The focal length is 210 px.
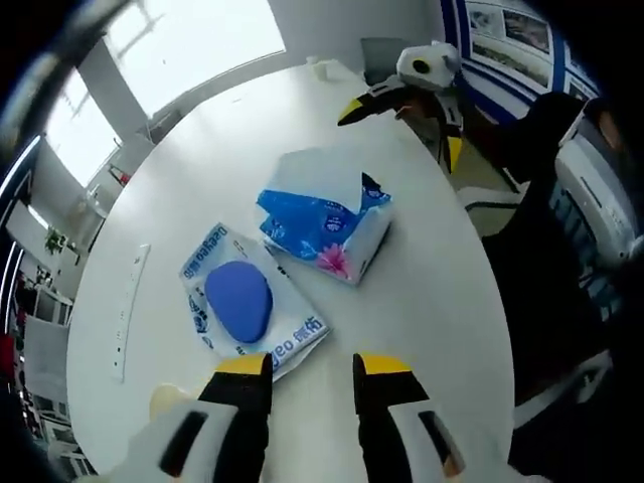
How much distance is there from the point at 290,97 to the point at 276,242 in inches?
25.52

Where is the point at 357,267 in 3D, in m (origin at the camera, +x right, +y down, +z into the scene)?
(0.037, 0.011, 0.195)

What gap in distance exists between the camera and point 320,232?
0.651ft

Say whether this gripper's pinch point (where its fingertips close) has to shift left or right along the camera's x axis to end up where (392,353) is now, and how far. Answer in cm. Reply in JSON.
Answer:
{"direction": "right", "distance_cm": 7.4}

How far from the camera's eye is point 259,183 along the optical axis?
34.6 cm

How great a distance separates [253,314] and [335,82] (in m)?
0.835

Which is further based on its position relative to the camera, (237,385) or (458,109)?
(458,109)

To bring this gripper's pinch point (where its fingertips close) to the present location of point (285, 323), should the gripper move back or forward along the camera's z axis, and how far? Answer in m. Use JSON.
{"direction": "forward", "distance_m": 0.076}

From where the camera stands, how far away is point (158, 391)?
119 mm

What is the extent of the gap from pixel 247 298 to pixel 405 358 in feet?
0.567

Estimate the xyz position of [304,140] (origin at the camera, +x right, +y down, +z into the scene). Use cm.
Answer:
(-2.7, -23.5, 39.0)

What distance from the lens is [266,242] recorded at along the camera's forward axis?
9.98 inches

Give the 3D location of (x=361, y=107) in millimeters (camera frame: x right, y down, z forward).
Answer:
(61, -204, 237)

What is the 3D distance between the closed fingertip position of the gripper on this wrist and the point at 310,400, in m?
0.101

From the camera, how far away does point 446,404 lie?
0.448 ft

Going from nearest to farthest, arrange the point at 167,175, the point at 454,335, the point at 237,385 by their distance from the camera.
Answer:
the point at 237,385 → the point at 454,335 → the point at 167,175

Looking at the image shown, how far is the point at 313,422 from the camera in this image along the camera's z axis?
0.520 ft

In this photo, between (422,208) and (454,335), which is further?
(422,208)

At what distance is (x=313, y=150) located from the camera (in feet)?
0.625

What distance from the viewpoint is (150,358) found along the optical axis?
22.4 cm

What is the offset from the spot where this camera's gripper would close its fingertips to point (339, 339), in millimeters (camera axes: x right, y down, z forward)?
(24, 32, 72)

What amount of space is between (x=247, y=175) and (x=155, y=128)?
6.876 feet

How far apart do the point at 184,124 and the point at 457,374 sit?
1.485 metres

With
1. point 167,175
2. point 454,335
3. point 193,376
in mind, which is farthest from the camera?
point 167,175

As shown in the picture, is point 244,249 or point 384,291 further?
point 244,249

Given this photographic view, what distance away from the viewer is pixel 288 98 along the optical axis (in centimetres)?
58.9

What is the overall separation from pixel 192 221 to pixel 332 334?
0.318m
